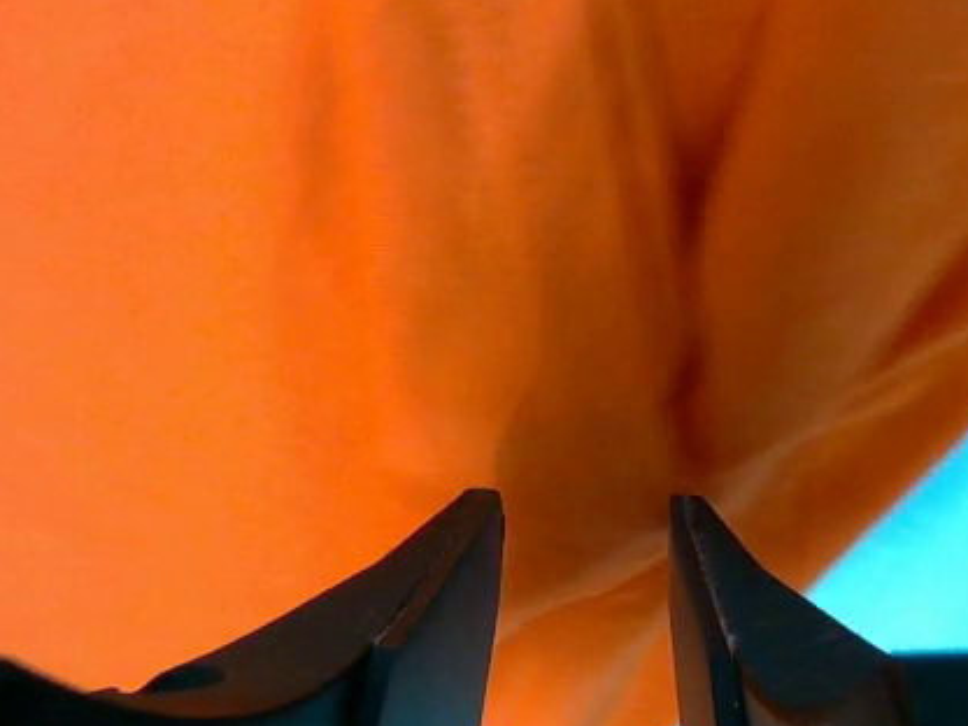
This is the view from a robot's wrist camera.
1. If you want to line up with the orange cloth at (347, 182), is it a left or a right move?
Left.
2. Tell me how much farther the gripper must advance to line up with the orange cloth at (347, 182).
3.6 cm.
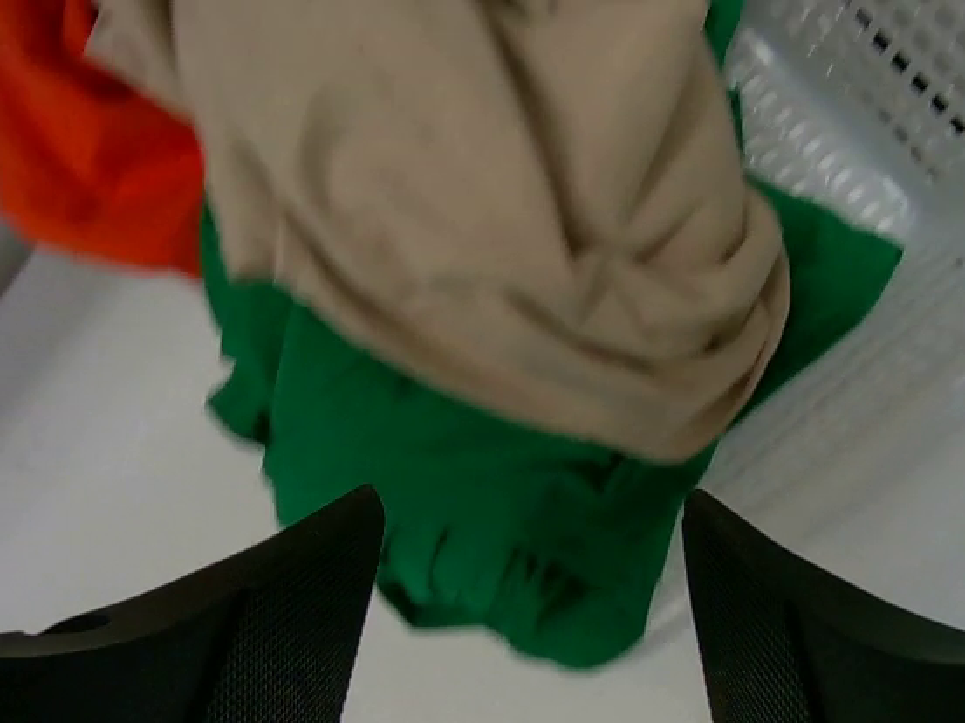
3. If you want to line up with the beige cloth at (498, 187), is it a left or a right move?
Left.
4. Tell me how much farther the gripper must advance to line up with the beige cloth at (498, 187).
8.5 cm.
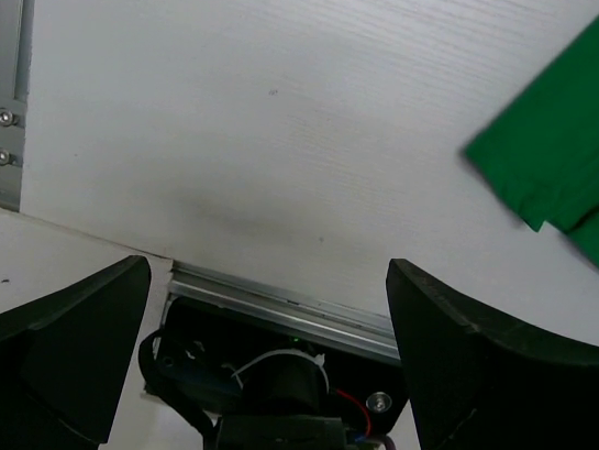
5. If you want to line up with the green t-shirt at (558, 156), is it a left or a right move?
Right.
6. Tell me how much farther the gripper must advance to line up with the green t-shirt at (558, 156).
12.2 cm.
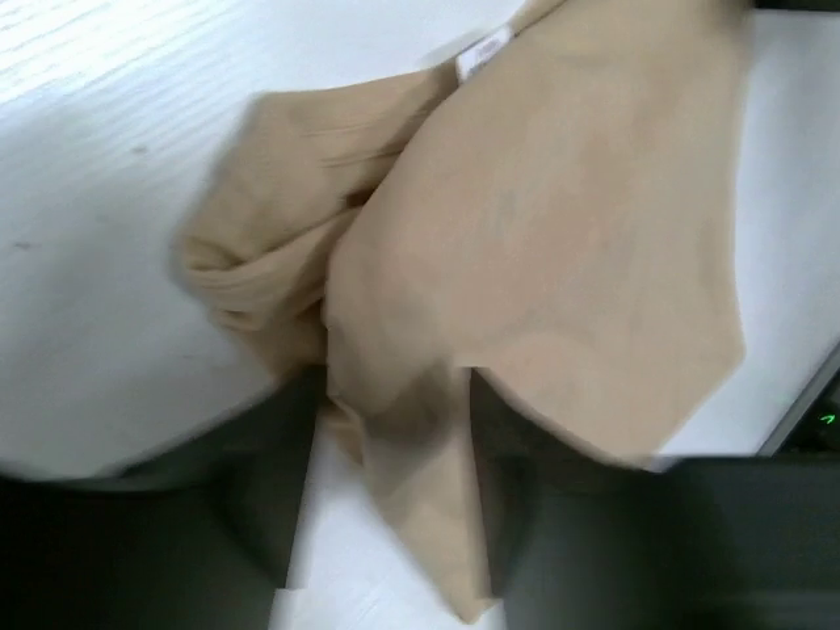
7. If you want to line up with the beige cloth at (541, 242), is it a left or a right move?
Right.
8. Tell me how much farther the gripper must advance to line up with the beige cloth at (541, 242).
7.8 cm.
